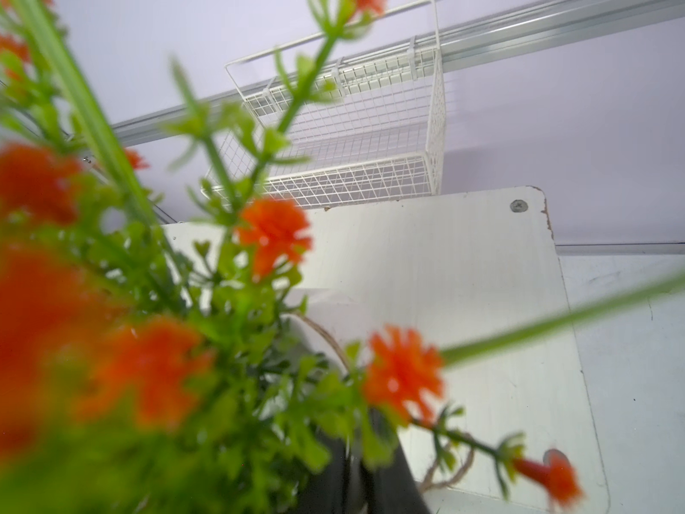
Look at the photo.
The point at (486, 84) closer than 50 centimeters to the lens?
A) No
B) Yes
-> B) Yes
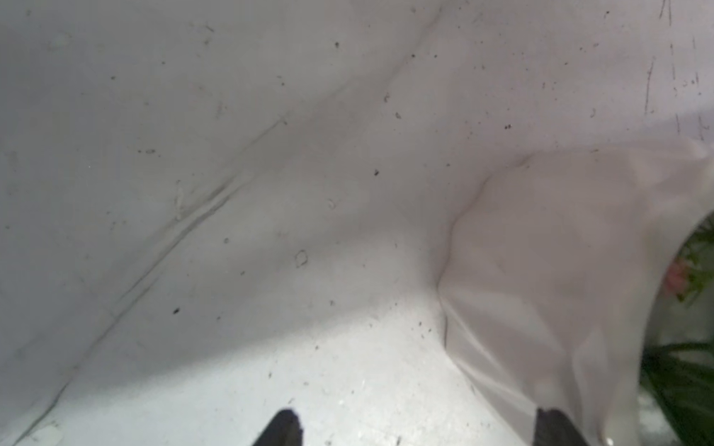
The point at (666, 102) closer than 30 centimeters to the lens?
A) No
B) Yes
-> B) Yes
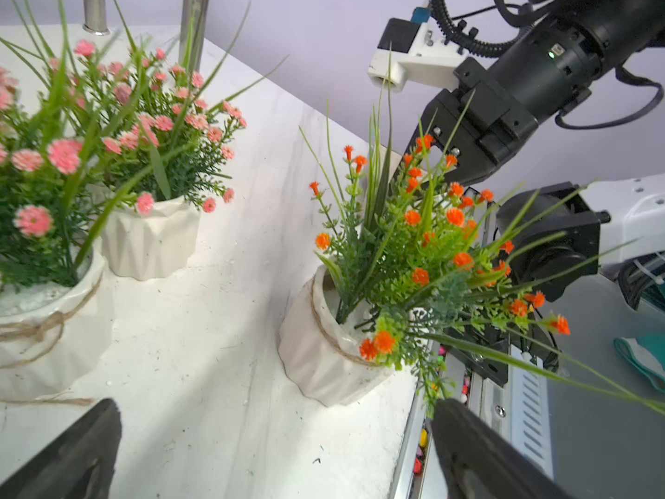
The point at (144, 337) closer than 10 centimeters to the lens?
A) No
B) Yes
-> A) No
